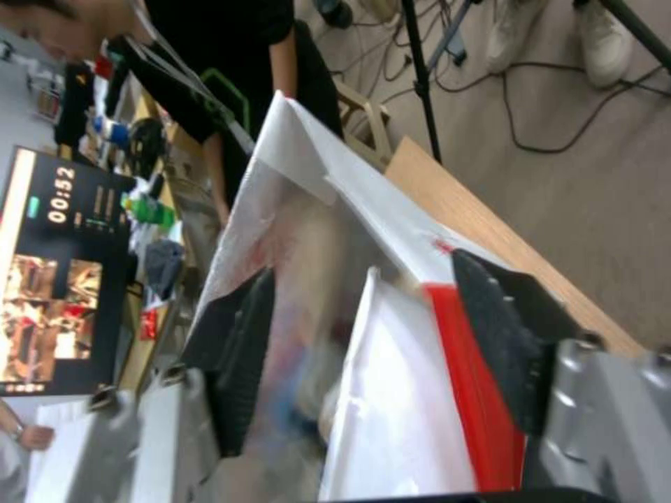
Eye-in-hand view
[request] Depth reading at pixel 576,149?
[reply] 109.5 centimeters
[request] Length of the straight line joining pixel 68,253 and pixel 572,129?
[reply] 178.6 centimeters
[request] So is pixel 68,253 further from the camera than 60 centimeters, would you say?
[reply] Yes
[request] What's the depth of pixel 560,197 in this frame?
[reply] 110.7 centimeters
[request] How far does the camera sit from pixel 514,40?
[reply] 126.4 centimeters
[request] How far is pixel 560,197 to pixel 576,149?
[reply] 12.6 centimeters
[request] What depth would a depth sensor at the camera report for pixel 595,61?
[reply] 104.9 centimeters
